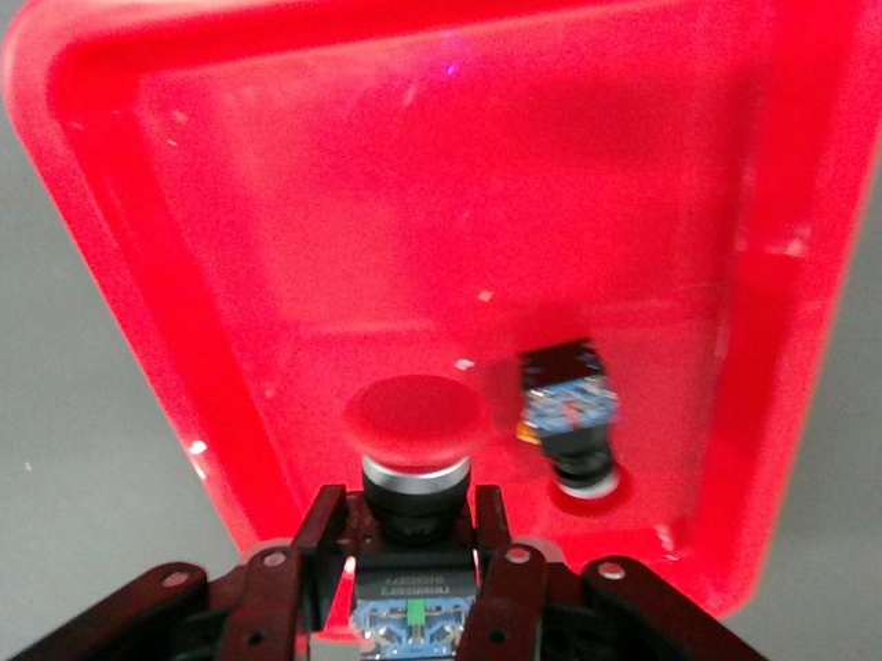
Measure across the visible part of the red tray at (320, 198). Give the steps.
True size ≈ 26.5 cm
Opposite edges: (110, 307), (834, 307)
Size in pixels = 834 - 110 = 724 px
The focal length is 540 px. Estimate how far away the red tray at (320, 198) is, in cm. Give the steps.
Distance from the camera = focal length * true size / size in pixels = 540 * 26.5 / 724 = 19.8 cm
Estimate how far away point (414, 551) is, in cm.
14.1
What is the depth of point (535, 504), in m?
0.292
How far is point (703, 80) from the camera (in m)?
0.178
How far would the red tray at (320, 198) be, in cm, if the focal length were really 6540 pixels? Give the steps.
Distance from the camera = focal length * true size / size in pixels = 6540 * 26.5 / 724 = 239.4 cm
